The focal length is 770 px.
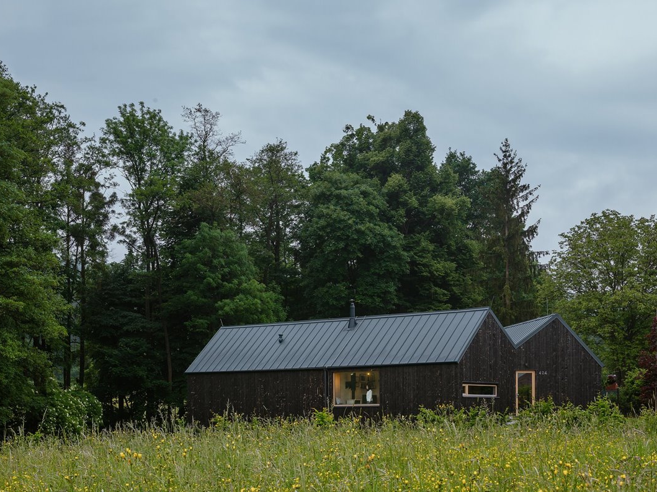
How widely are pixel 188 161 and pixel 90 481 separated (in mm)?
35891

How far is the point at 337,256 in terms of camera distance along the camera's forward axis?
1645 inches

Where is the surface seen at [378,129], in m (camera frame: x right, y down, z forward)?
(3.15, -7.39, 48.81)

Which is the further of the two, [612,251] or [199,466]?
[612,251]

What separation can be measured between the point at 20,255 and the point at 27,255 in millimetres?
279

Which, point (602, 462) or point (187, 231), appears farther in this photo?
point (187, 231)

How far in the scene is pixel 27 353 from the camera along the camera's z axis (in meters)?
25.9

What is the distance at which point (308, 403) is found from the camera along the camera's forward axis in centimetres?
2669

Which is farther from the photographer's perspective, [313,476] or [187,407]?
[187,407]

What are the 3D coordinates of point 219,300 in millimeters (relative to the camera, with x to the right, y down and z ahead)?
(-5280, 2669, 37197)

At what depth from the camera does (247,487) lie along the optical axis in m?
6.98

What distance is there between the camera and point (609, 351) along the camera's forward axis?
3686cm

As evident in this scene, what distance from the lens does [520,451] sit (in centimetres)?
786

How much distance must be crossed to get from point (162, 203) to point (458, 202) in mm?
16641

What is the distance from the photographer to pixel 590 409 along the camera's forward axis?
1502 centimetres

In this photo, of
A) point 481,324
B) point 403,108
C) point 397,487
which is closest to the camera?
point 397,487

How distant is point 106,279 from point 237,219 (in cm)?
809

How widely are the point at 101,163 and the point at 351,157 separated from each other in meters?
16.4

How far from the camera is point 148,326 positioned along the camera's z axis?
37.6 metres

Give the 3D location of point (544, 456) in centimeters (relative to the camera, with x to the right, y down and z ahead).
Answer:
(221, 215, 790)

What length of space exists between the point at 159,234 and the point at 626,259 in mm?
23538

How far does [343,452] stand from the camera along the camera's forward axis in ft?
27.7

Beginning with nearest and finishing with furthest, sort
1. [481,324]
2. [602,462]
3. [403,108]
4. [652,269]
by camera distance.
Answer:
[602,462] < [481,324] < [652,269] < [403,108]
